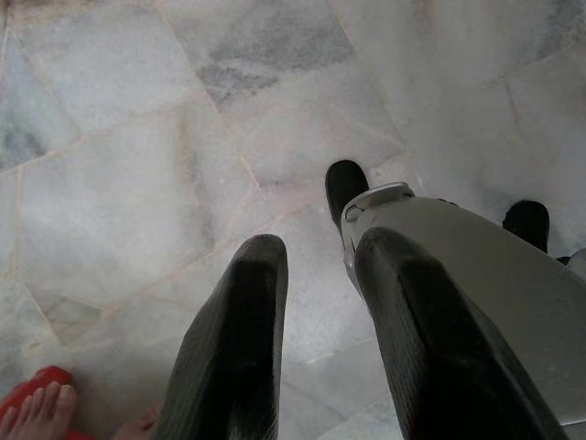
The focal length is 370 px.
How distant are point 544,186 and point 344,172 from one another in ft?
1.13

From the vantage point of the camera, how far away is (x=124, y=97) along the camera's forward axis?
2.122 ft

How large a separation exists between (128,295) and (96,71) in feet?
1.32

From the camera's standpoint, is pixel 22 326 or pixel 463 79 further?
pixel 22 326

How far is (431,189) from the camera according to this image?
64.0 centimetres

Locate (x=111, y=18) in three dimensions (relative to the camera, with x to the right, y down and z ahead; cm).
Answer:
(-31.9, -34.4, 63.6)

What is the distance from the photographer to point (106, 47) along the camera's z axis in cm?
64.0

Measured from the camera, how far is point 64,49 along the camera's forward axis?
645 mm

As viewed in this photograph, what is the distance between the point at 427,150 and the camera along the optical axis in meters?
0.63

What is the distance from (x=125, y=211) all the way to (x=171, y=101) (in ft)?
0.69

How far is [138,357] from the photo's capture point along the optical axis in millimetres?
691

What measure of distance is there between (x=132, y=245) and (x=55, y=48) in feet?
1.21

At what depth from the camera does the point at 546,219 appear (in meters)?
0.62

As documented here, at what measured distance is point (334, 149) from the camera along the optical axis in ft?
2.10

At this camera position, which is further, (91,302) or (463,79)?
(91,302)

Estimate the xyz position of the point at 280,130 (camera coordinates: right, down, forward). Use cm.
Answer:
(-2.7, -15.1, 63.9)
